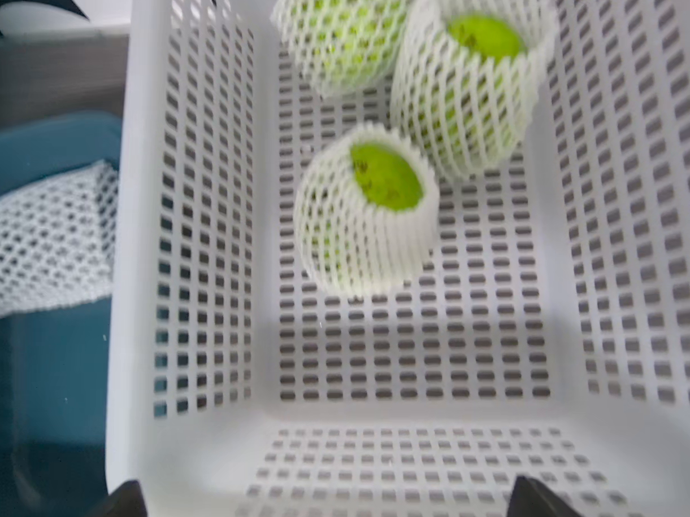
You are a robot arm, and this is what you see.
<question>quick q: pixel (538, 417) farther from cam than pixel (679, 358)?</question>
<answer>Yes</answer>
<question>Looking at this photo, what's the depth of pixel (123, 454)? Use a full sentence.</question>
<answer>Looking through the camera, pixel (123, 454) is about 15.1 cm away.</answer>
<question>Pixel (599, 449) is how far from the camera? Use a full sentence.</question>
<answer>The distance from the camera to pixel (599, 449) is 19.1 cm.</answer>
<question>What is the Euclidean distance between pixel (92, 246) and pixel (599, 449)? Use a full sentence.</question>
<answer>In the real scene, pixel (92, 246) and pixel (599, 449) are separated by 31.3 cm, point to point.</answer>
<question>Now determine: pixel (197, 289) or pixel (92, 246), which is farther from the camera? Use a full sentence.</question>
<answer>Of pixel (197, 289) and pixel (92, 246), the more remote from the camera is pixel (92, 246).</answer>
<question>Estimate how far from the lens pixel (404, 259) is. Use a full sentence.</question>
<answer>From where the picture was taken, pixel (404, 259) is about 19.5 cm away.</answer>
